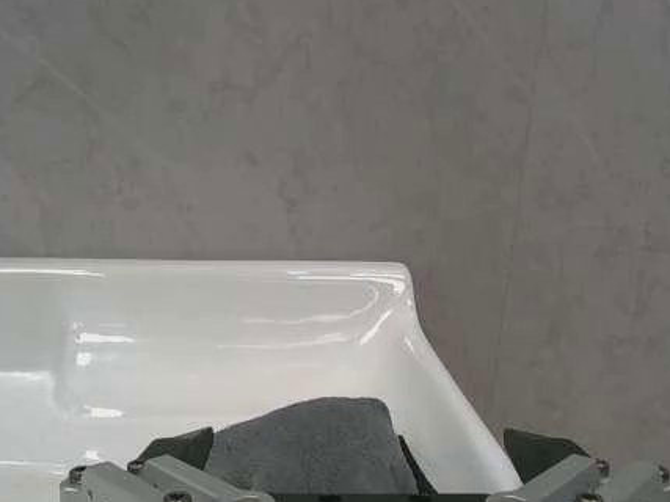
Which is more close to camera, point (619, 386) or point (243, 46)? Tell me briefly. Looking at point (619, 386) and point (243, 46), what sits nearer the lens is point (243, 46).
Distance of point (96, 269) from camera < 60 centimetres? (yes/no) Yes.
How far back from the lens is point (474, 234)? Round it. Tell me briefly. The distance from the camera to point (474, 234) is 43 centimetres.
